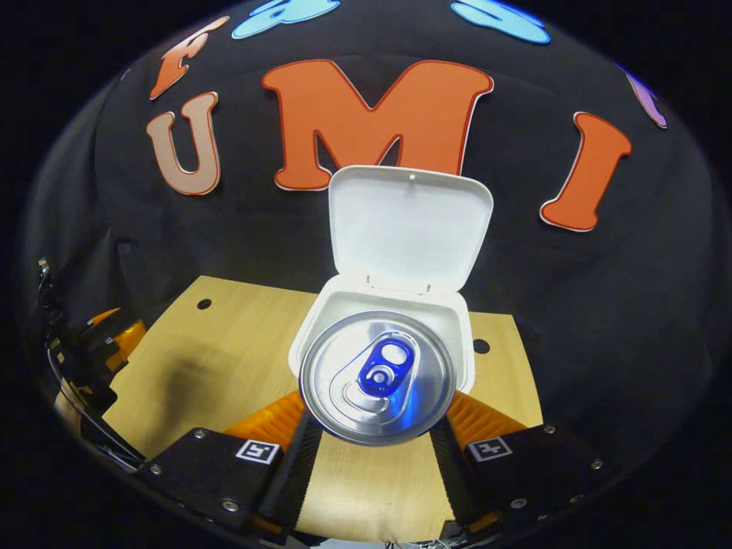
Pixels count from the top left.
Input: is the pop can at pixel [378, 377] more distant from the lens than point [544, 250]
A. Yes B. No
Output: B
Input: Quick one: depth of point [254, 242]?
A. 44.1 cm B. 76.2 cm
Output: A
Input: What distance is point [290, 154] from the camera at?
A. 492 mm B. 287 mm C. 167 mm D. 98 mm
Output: B
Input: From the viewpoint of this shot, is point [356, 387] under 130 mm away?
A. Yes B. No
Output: A
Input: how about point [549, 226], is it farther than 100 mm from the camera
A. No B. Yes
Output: B
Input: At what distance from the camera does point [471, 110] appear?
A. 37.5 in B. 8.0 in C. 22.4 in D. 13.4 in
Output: B
